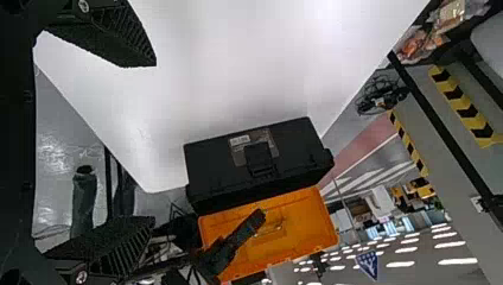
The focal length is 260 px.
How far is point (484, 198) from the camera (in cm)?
133.6
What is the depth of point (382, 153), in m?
4.43
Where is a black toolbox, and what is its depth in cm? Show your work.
Position in the image: (254, 164)
Edge pixels: (189, 181), (323, 147)
Apparent span = sqrt((323 - 189)**2 + (181 - 147)**2) = 138 px
Real span ~ 32.4 cm
Distance = focal length * real span / apparent span = 260 * 32.4 / 138 = 61.0 cm
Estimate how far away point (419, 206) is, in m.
7.15
